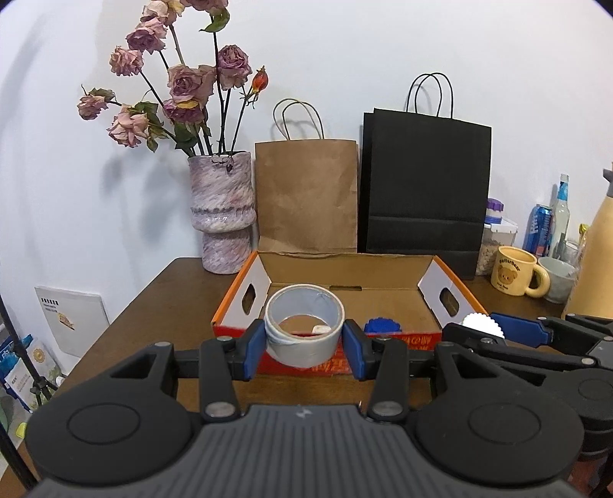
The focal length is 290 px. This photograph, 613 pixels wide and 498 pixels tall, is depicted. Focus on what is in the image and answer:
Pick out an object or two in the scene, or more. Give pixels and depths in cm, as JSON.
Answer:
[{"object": "blue ribbed cap", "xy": [381, 326], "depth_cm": 37.7}, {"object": "black paper bag", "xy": [425, 184], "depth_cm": 49.1}, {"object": "open cardboard box", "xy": [345, 276], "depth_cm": 51.1}, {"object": "lid", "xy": [479, 322], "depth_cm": 17.2}, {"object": "brown paper bag", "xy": [307, 192], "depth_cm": 55.2}]

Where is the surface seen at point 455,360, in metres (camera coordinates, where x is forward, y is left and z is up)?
(0.087, -0.053, -0.037)

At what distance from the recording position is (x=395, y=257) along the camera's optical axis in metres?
0.490

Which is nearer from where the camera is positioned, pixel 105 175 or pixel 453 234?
pixel 453 234

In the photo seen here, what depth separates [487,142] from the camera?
44.8cm

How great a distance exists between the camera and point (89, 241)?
2.232 feet

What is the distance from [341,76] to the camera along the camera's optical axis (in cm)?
51.8

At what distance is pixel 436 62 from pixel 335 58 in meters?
0.234

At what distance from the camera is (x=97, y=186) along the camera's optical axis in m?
0.620

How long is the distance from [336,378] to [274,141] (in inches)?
17.61

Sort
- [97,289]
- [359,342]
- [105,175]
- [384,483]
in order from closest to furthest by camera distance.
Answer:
1. [384,483]
2. [359,342]
3. [105,175]
4. [97,289]

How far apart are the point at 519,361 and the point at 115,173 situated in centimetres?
82.8

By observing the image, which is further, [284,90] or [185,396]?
[284,90]

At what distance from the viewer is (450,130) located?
452mm

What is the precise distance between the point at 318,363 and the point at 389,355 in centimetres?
6.0

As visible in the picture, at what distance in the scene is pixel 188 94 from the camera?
35.7cm

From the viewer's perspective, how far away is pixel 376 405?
0.061 m

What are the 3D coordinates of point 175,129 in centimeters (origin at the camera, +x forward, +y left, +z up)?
(46.0, 24.3, 23.6)
